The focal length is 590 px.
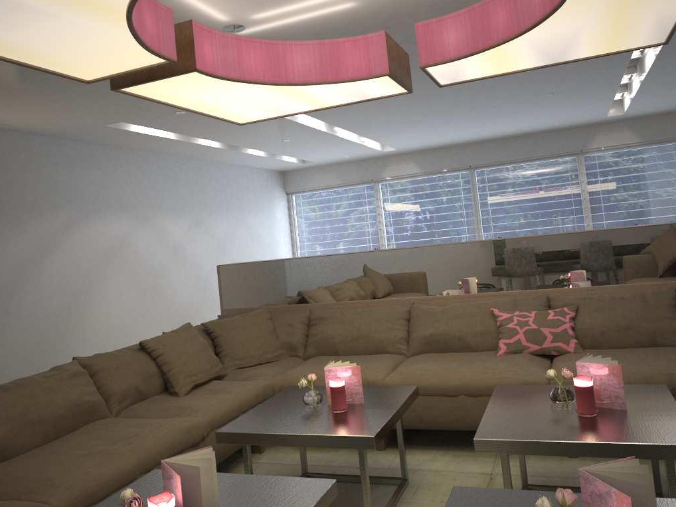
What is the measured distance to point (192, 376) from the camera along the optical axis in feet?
10.4

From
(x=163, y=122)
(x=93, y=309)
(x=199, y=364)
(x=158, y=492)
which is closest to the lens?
(x=158, y=492)

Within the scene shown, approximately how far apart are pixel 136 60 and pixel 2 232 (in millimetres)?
4097

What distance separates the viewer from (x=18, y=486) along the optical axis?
2061 millimetres

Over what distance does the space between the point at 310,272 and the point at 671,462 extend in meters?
2.60

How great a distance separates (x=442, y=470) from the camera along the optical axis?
9.19 feet

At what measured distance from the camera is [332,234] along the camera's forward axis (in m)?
11.2

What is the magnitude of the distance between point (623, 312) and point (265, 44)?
7.51 ft

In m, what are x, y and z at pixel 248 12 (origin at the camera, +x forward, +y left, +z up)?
(3.39, 0.53, 1.43)

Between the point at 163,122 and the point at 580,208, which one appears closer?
the point at 163,122

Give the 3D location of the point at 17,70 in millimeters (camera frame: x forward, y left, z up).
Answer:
(3990, 2227, 1267)

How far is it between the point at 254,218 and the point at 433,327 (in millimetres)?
7027

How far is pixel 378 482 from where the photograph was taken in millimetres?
2728

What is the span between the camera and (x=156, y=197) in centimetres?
771

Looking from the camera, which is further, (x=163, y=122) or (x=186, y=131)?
(x=186, y=131)

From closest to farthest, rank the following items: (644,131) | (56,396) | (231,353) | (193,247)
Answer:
(56,396) → (231,353) → (193,247) → (644,131)

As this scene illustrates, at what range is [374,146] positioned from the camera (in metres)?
9.45

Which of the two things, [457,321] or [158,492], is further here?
[457,321]

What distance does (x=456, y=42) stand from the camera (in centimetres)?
270

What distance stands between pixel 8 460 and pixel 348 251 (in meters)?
8.90

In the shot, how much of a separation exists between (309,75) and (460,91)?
11.5 feet

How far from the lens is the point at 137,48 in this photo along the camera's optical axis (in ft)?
7.09

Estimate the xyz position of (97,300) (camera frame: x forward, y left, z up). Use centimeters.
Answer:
(665, 270, -52)
